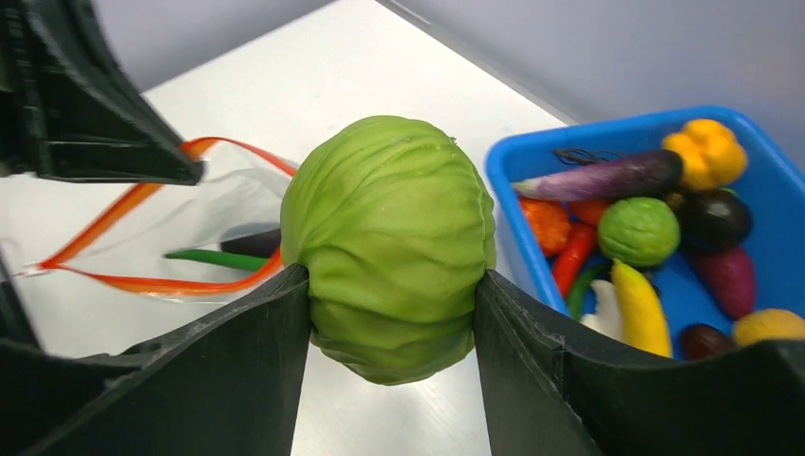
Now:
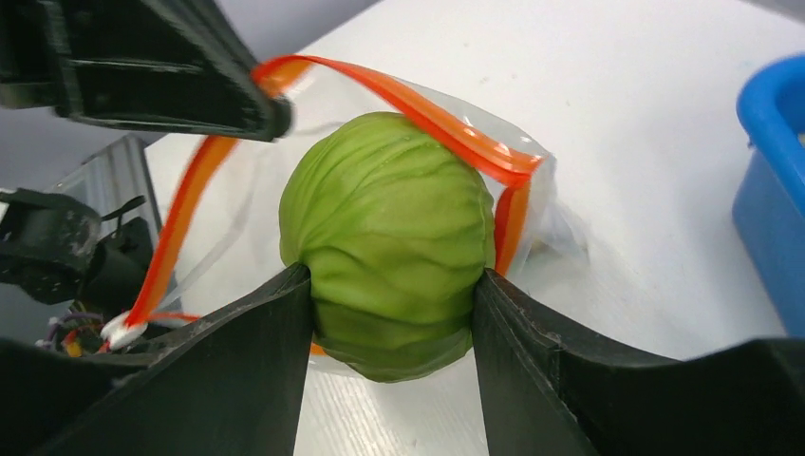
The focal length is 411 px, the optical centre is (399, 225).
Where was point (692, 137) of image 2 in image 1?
hidden
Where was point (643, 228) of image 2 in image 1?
hidden
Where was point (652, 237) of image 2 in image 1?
hidden
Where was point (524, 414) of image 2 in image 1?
on the gripper
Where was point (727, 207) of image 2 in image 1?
hidden
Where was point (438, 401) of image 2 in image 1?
[306, 386]
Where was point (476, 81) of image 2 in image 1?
[325, 129]
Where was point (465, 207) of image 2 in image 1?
moved
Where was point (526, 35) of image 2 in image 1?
[363, 94]
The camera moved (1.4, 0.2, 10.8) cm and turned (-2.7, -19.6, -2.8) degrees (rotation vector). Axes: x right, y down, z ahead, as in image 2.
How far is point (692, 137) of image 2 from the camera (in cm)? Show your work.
Match in image 1: hidden, so can't triangulate
Depth ≈ 38.1 cm
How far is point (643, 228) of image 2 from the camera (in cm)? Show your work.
Match in image 1: hidden, so can't triangulate
Depth ≈ 35.1 cm
